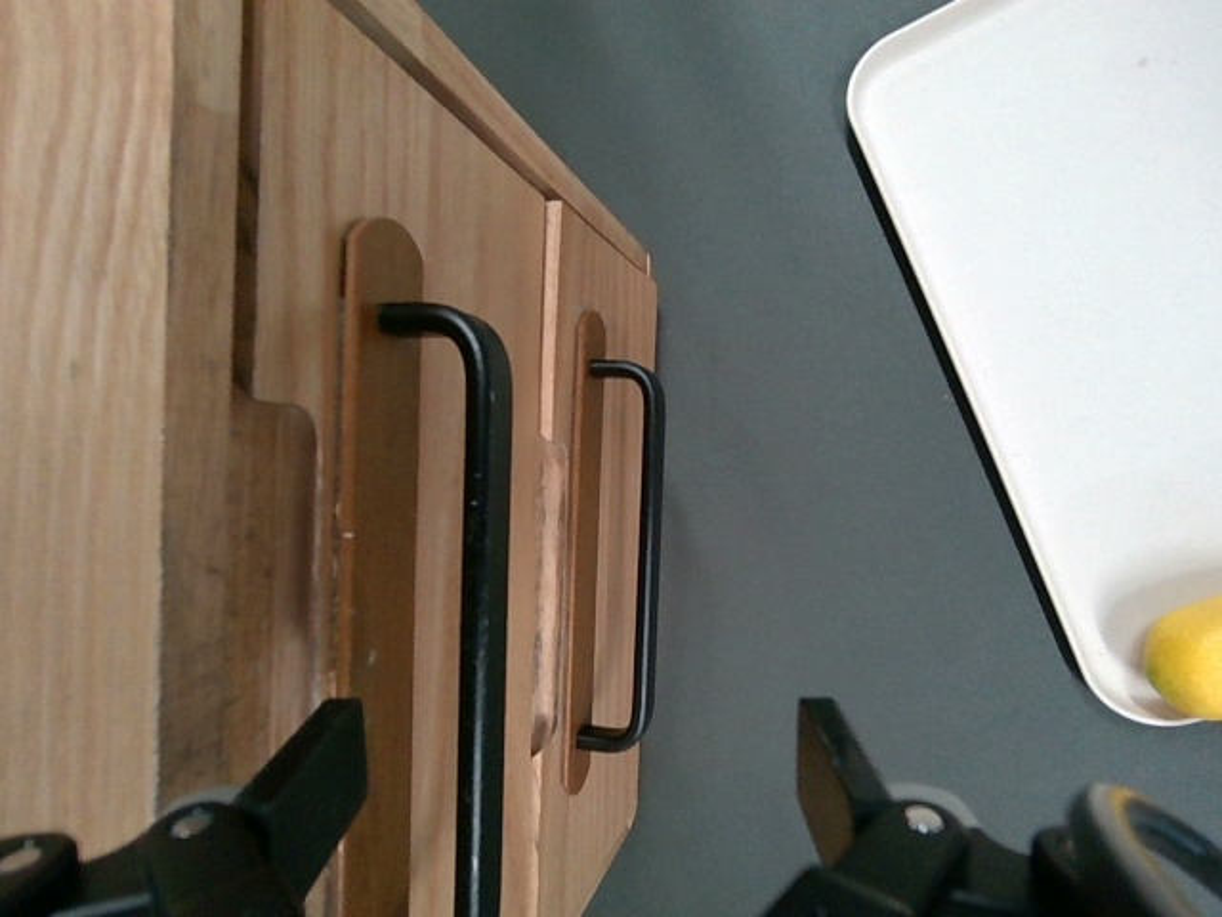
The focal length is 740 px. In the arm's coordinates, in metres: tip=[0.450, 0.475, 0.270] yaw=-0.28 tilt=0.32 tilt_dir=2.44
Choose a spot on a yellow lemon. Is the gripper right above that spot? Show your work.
Yellow lemon: pixel (1186, 639)
Spot straight below the gripper: (749, 547)
Error right in the picture ≈ 0.203 m
Error up in the picture ≈ -0.035 m
Picture right, in the arm's axes = (cos(yaw), sin(yaw)) = (cos(-0.28), sin(-0.28)) = (0.961, -0.276)
Picture up, in the arm's axes = (-sin(yaw), cos(yaw)) = (0.276, 0.961)
Move = error right * picture right + error up * picture up = 0.203 * (0.961, -0.276) + (-0.035) * (0.276, 0.961) = (0.185, -0.090) m
New position = tip + move = (0.450, 0.475) + (0.185, -0.090) = (0.635, 0.385) m
Distance to move = sqrt(0.185^2 + (-0.090)^2) = 0.206 m
Lined up (within 0.02 m)? 0.206 >= 0.02, so no
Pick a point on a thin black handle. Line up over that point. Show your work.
Thin black handle: pixel (604, 740)
Spot straight below the gripper: (749, 547)
Error right in the picture ≈ -0.046 m
Error up in the picture ≈ -0.067 m
Picture right, in the arm's axes = (cos(yaw), sin(yaw)) = (cos(-0.28), sin(-0.28)) = (0.961, -0.276)
Picture up, in the arm's axes = (-sin(yaw), cos(yaw)) = (0.276, 0.961)
Move = error right * picture right + error up * picture up = -0.046 * (0.961, -0.276) + (-0.067) * (0.276, 0.961) = (-0.063, -0.052) m
New position = tip + move = (0.450, 0.475) + (-0.063, -0.052) = (0.387, 0.423) m
Distance to move = sqrt((-0.063)^2 + (-0.052)^2) = 0.082 m
Lined up to begin with (within 0.02 m)? 0.082 >= 0.02, so no
